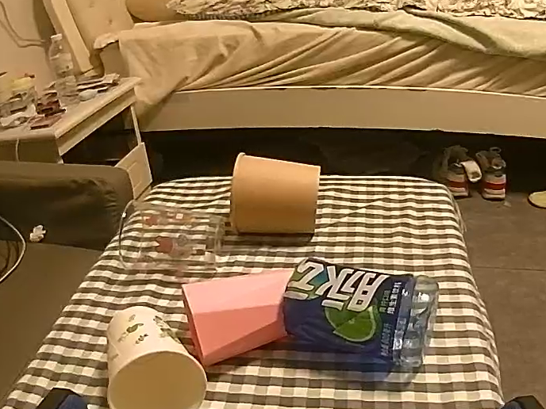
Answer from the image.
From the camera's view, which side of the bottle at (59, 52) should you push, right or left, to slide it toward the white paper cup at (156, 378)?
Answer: left
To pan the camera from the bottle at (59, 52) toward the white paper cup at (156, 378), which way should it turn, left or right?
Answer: right
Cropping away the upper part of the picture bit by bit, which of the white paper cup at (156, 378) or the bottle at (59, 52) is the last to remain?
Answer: the white paper cup
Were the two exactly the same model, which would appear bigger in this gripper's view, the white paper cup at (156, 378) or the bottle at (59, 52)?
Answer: the white paper cup
